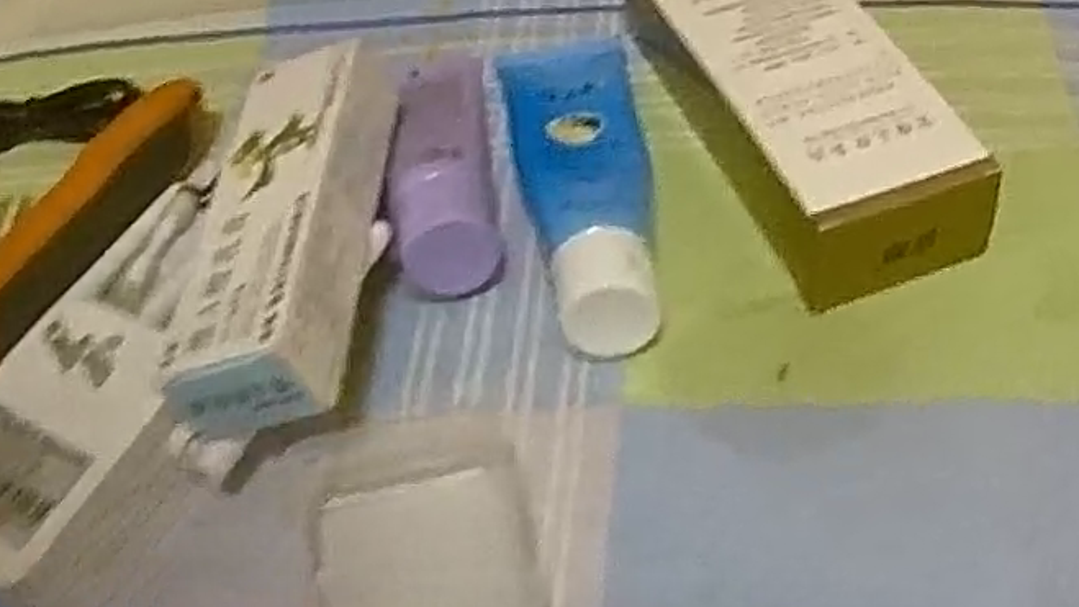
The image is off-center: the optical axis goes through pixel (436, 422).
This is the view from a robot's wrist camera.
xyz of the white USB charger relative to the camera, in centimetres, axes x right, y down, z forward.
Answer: (-11.2, 1.0, 30.8)
